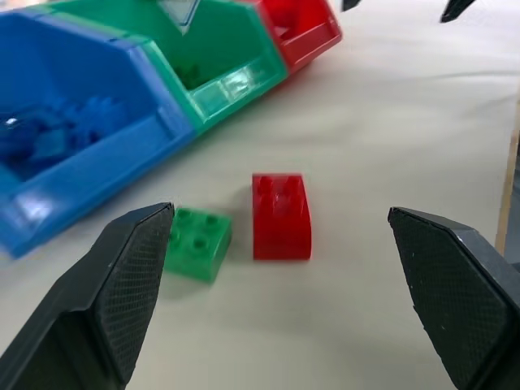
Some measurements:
If this photo were flipped vertically, top to bottom, would the square green brick at (199, 235) be on the left or right side of the red block at (282, 237)? -> left
Which has fewer pixel columns between it and the image's right edge: the red block at (282, 237) or the square green brick at (199, 235)? -> the red block
